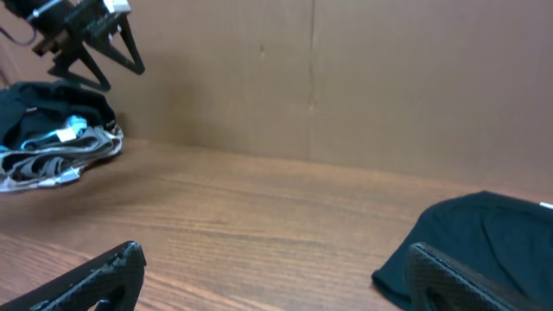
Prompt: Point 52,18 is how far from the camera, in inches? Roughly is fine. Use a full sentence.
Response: Measured from the camera, point 52,18 is 13 in away.

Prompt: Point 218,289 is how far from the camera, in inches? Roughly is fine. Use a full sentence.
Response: Measured from the camera, point 218,289 is 13 in away.

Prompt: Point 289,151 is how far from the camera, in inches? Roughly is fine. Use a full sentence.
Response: Measured from the camera, point 289,151 is 26 in away.

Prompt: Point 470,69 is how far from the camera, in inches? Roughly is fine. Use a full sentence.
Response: Measured from the camera, point 470,69 is 19 in away.

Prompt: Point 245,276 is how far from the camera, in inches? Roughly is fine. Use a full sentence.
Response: Measured from the camera, point 245,276 is 14 in away.

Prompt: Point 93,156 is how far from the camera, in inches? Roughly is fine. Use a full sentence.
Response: Measured from the camera, point 93,156 is 24 in away.

